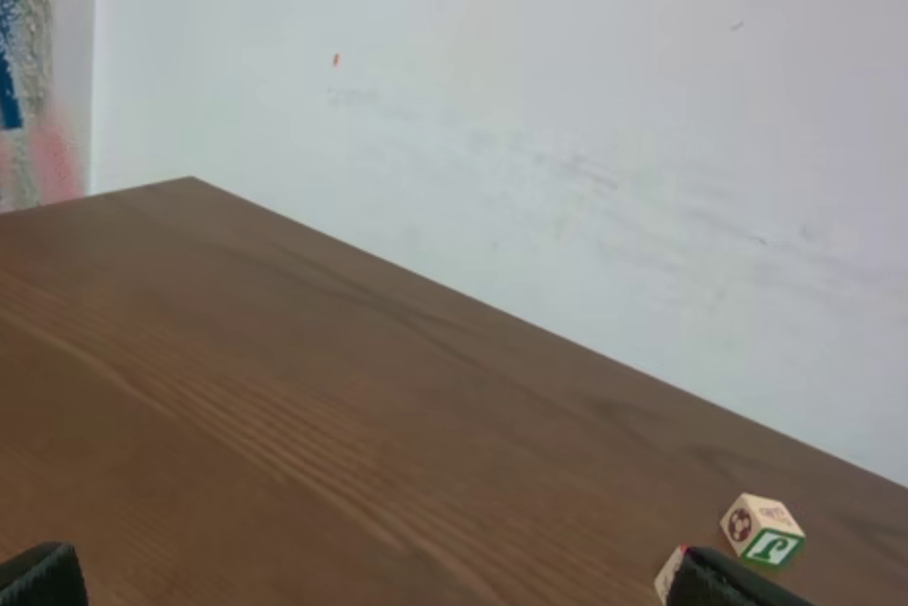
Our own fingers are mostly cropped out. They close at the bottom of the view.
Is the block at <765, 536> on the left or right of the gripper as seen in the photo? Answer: right
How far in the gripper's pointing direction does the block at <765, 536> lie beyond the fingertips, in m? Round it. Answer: 0.23 m
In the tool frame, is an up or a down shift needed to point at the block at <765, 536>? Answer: down
